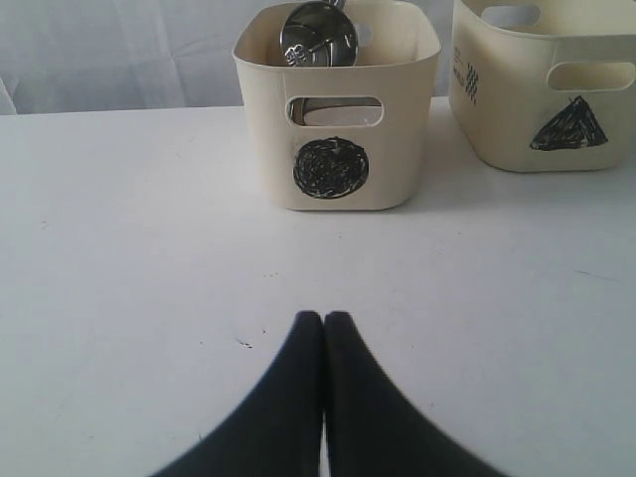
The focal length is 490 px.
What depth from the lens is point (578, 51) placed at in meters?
0.420

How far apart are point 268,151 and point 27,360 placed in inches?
9.46

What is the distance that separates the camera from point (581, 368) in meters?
0.312

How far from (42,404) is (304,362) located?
290mm

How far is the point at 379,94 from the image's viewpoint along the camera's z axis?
1.266 feet

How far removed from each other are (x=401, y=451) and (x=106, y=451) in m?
0.273

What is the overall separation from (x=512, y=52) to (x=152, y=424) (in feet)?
1.360

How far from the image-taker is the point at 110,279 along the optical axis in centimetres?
40.4

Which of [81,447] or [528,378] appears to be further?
[528,378]

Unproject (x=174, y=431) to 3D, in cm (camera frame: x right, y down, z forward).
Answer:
(-8.3, 12.6, 28.8)

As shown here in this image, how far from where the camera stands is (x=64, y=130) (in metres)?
0.661

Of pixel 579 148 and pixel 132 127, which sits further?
pixel 132 127

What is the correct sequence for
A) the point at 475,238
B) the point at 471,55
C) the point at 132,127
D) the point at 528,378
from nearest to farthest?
the point at 528,378, the point at 475,238, the point at 471,55, the point at 132,127

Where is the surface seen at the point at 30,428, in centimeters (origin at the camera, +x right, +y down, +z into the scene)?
(-17.1, 12.7, 29.5)

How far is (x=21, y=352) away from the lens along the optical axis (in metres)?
0.344

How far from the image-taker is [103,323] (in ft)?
1.190

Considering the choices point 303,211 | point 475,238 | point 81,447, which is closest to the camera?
point 81,447

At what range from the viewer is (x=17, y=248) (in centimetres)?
44.5

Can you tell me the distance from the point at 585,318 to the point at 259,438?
13.58 inches

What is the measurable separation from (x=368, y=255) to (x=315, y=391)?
1.101 ft

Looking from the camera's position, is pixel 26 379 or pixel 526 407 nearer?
pixel 526 407

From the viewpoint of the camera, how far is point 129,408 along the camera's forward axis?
30.3cm

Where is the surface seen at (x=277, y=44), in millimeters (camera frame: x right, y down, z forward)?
(-43, -190, 540)
